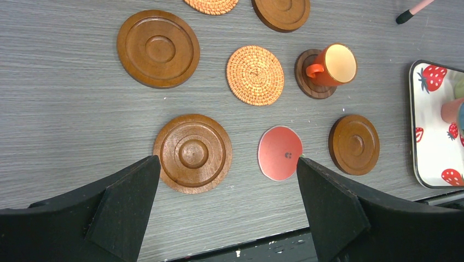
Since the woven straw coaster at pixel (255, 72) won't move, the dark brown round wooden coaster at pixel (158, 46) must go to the right in the image to meet it.
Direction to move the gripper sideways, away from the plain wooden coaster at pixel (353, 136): left.
